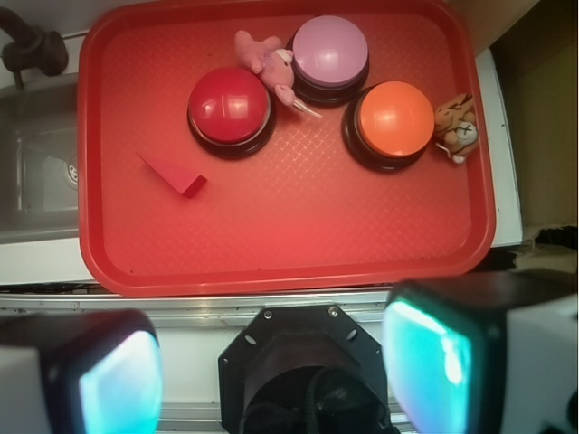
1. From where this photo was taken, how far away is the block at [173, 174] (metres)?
0.277 metres
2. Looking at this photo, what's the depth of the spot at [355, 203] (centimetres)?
29.6 centimetres
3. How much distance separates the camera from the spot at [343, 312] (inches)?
10.8 inches
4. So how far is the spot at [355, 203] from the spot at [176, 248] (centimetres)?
18.2 centimetres
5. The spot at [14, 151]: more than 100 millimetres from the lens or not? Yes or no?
yes
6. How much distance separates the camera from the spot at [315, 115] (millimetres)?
288 millimetres
